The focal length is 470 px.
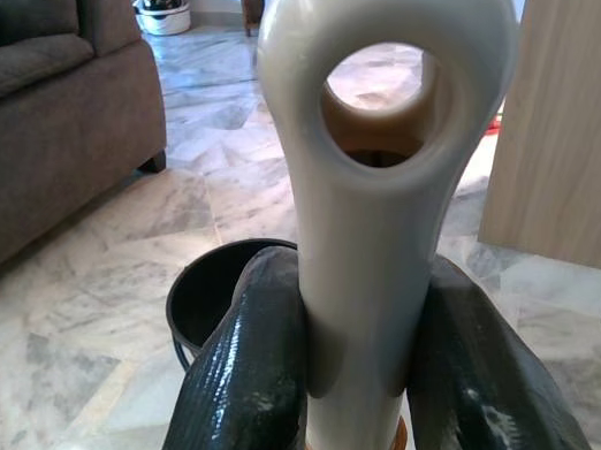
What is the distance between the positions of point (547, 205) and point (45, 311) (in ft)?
4.371

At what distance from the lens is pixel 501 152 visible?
1.130 metres

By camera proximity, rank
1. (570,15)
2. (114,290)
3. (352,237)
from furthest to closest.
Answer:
(114,290) > (570,15) > (352,237)

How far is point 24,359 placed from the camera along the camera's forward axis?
1109 millimetres

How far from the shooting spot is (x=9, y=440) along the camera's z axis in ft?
3.110

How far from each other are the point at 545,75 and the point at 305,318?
3.656ft

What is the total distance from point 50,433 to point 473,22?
1.131 metres

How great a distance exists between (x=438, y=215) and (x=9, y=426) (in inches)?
46.51

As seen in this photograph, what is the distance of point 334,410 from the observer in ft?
0.287

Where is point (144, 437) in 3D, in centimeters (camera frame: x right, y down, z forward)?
(-31.3, 42.7, 92.3)

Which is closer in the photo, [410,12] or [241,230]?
[410,12]

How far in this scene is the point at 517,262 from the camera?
3.999 ft

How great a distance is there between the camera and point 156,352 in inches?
42.93

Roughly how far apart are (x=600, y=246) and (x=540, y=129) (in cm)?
35.6

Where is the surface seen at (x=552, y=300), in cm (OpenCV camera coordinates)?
(61.5, 18.5, 110.1)

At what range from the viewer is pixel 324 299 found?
71 mm

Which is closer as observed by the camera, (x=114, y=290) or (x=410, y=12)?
(x=410, y=12)

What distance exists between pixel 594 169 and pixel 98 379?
1.237 m

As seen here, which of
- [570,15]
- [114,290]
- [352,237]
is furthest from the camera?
[114,290]

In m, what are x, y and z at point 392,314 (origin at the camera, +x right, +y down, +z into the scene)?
(0.014, 0.014, 0.070)

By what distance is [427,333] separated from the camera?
72 mm

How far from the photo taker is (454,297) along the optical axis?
7.4cm

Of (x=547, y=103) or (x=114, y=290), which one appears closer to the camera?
(x=547, y=103)
